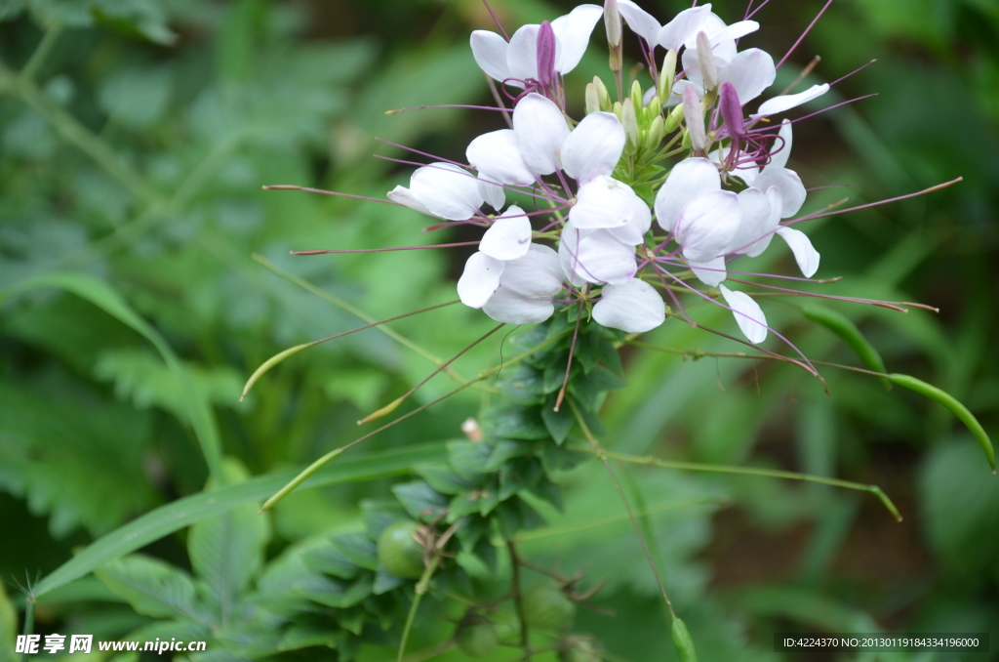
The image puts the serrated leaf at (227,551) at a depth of 23.0 centimetres.
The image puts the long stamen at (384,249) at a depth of 17.7 centimetres.
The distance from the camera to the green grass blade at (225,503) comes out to 19.2 centimetres.
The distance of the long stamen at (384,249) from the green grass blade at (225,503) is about 7.0 centimetres.
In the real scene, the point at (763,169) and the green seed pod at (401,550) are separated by 11.2 centimetres, point to point.
